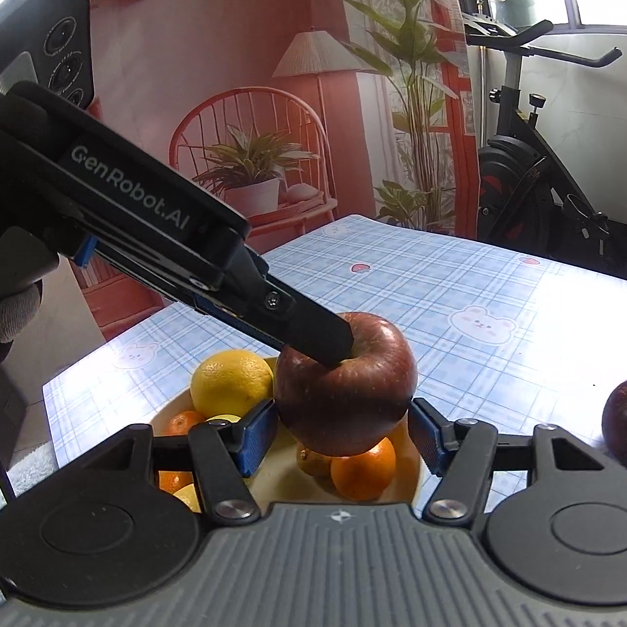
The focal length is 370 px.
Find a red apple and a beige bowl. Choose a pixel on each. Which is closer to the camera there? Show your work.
Red apple: pixel (342, 409), depth: about 11.2 cm
Beige bowl: pixel (279, 480), depth: about 20.2 cm
Compare the depths: 11.2 < 20.2
Answer: red apple
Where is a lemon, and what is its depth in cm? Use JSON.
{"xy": [233, 379], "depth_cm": 22.3}
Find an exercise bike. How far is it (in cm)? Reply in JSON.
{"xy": [534, 209], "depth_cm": 100.4}
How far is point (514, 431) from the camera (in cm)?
21.0
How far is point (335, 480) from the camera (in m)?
0.174
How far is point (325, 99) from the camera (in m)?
0.806
